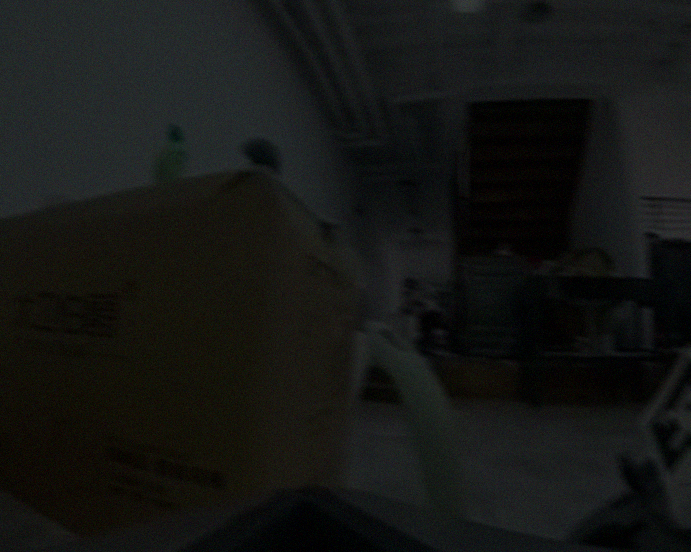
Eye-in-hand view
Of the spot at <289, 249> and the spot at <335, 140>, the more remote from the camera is the spot at <335, 140>.
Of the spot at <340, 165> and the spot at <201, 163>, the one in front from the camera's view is the spot at <201, 163>.
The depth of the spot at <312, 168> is 312cm.
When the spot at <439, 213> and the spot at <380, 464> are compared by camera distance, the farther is the spot at <439, 213>.
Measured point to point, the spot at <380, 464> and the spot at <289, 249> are 91cm apart.
